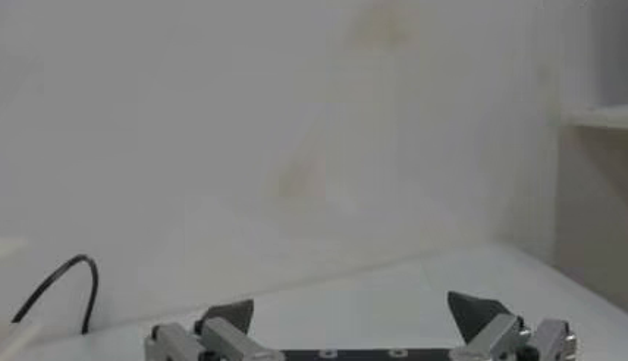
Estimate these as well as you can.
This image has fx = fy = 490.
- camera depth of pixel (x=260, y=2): 23.6 in
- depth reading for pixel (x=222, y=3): 23.5 in
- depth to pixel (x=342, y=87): 24.4 in
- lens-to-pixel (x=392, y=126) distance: 24.8 in
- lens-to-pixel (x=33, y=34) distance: 23.3 in
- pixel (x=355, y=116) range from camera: 24.6 in
